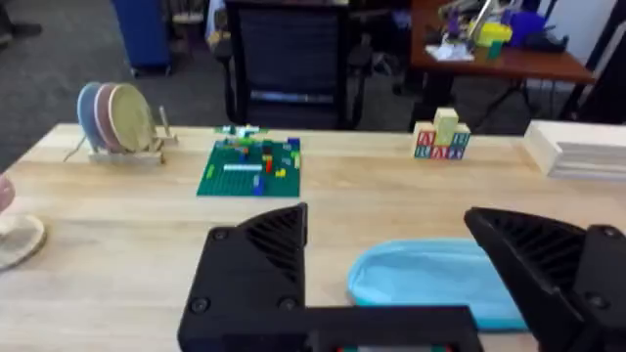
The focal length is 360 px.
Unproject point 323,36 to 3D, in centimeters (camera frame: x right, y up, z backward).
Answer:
(4.8, 53.5, -133.1)

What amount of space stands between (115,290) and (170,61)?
3.349 meters

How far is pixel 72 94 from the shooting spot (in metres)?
2.917

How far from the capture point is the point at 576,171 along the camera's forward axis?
2.049ft

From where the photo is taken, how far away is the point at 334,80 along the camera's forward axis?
4.798 feet

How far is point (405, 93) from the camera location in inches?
121.32

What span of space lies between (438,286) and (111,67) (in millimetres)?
3849

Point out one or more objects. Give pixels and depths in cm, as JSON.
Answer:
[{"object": "bag", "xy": [430, 279], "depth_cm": 36.4}]

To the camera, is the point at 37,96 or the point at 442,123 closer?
the point at 442,123

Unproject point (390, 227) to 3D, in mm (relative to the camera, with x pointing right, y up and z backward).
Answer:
(116, -69, -515)

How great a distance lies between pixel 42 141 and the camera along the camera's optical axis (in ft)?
2.199

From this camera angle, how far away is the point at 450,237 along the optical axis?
0.505 meters

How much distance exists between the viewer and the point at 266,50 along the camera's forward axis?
4.604 feet

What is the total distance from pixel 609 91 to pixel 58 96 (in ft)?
13.144

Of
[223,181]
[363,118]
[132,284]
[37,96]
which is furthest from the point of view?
[37,96]

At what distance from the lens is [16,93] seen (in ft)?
9.554

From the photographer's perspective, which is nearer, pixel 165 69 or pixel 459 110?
pixel 459 110

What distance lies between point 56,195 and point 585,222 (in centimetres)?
81.0
